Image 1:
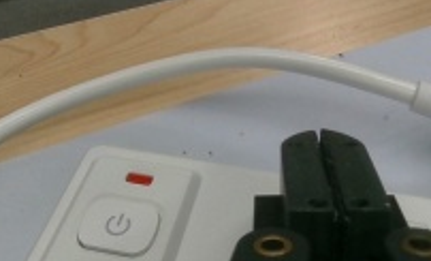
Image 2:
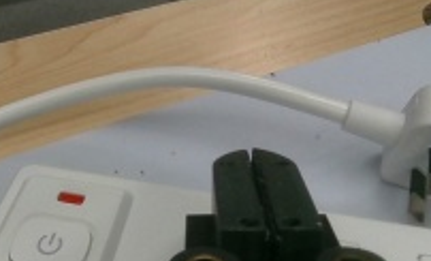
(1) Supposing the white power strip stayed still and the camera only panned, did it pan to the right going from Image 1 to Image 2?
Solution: Yes.
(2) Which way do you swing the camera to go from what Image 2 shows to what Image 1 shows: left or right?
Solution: Left.
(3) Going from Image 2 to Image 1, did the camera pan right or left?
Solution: Left.
